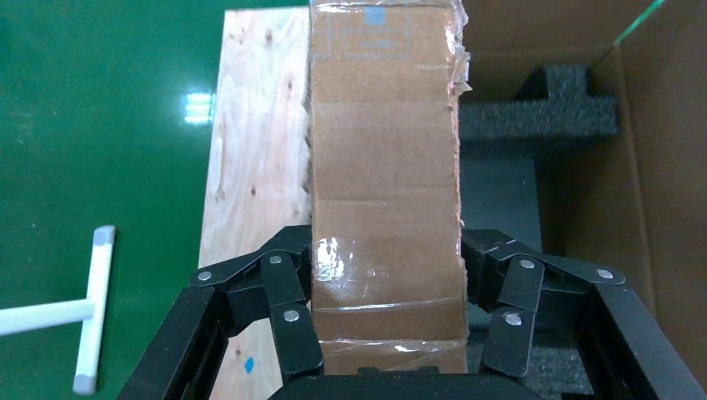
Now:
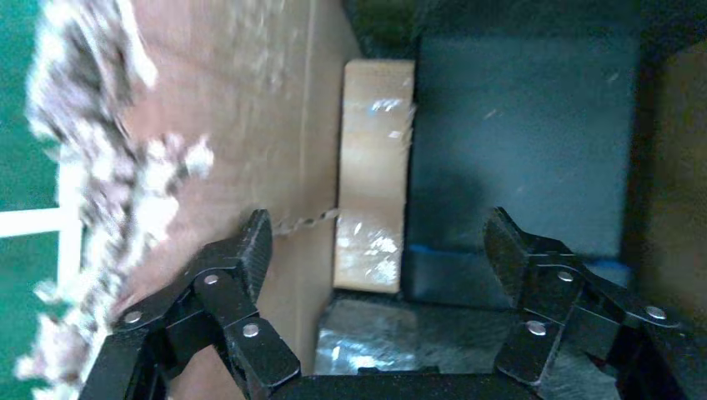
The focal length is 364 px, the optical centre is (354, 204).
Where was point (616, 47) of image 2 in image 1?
[522, 164]
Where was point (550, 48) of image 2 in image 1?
[485, 166]
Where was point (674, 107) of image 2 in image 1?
[561, 196]
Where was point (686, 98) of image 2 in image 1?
[565, 192]
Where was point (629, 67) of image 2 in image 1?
[531, 175]
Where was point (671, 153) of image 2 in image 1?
[564, 224]
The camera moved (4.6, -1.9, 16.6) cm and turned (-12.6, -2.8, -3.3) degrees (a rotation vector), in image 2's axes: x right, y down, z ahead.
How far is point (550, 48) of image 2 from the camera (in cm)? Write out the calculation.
Same point in image 1: (485, 166)
Lens distortion: small
Corrected for the turn = (485, 166) rotated by (12.6, 2.8, 3.3) degrees = (517, 89)
Parallax in y = 89 − 48 = 41 px
Pixels from centre = 89 − 204 = -115 px
Depth = (focal length × move down − pixels from centre × move ahead) ÷ parallax = (364 × (-1.9) − (-115) × 16.6) ÷ 41 = (-691.6 − (-1909)) ÷ 41 = 1217.4 ÷ 41 = 29.7 cm
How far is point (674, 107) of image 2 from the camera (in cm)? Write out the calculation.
Same point in image 1: (561, 196)
Lens distortion: small
Corrected for the turn = (561, 196) rotated by (12.6, 2.8, 3.3) degrees = (594, 126)
Parallax in x = 594 − 674 = -80 px
Pixels from centre = 594 − 354 = 240 px
Depth = (focal length × move right − pixels from centre × move ahead) ÷ parallax = (364 × 4.6 − 240 × 16.6) ÷ (-80) = (1674.4 − 3984) ÷ (-80) = -2309.6 ÷ (-80) = 28.9 cm
